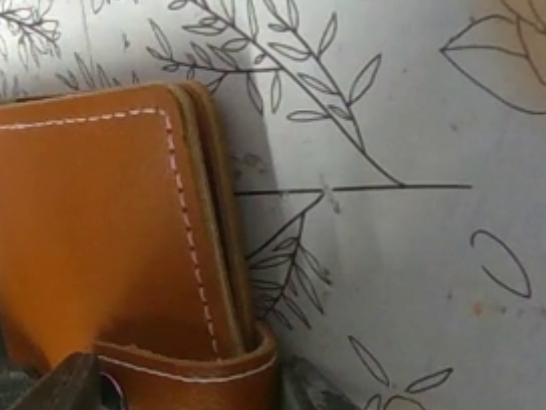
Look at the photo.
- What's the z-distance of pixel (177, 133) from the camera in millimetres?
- 131 mm
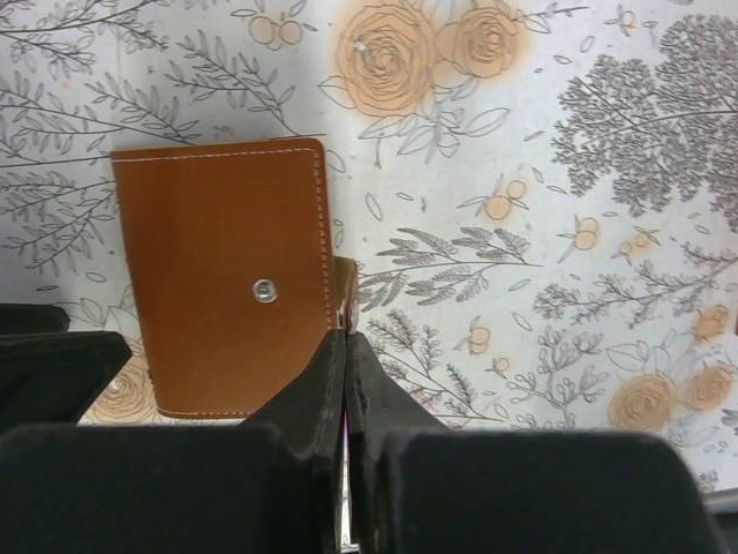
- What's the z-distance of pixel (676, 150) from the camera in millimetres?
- 233 mm
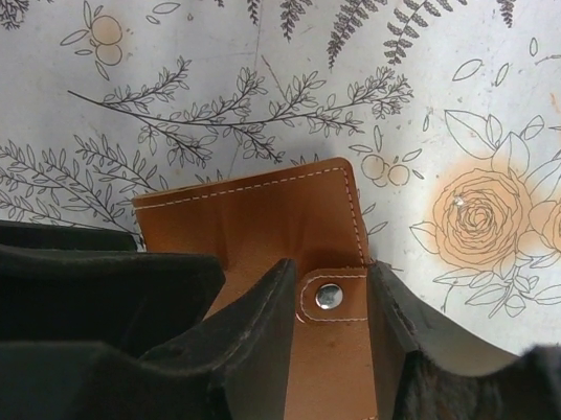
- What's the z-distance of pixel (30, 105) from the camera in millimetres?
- 170 mm
